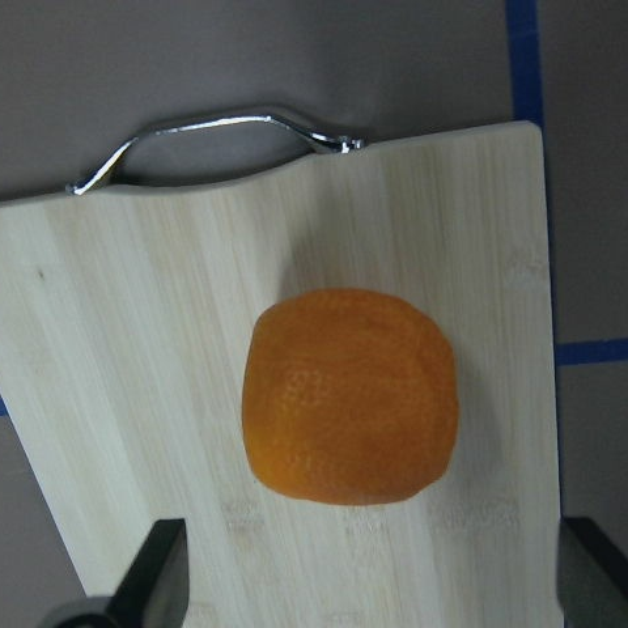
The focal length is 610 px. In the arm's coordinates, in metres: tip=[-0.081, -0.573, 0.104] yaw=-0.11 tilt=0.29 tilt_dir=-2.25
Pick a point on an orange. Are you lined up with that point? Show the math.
Orange: pixel (349, 408)
Going straight down, the gripper lands at: (373, 490)
Error right in the picture ≈ -0.007 m
Error up in the picture ≈ 0.024 m
Picture right, in the arm's axes = (cos(yaw), sin(yaw)) = (cos(-0.11), sin(-0.11)) = (0.994, -0.110)
Picture up, in the arm's axes = (-sin(yaw), cos(yaw)) = (0.110, 0.994)
Move = error right × picture right + error up × picture up = -0.007 × (0.994, -0.110) + 0.024 × (0.110, 0.994) = (-0.004, 0.025) m
Goal = tip + move = (-0.081, -0.573) + (-0.004, 0.025) = (-0.085, -0.548) m
Distance to move = √((-0.004)² + 0.025²) = 0.025 m
Lined up (within 0.02 m)? 0.025 ≥ 0.02, so no
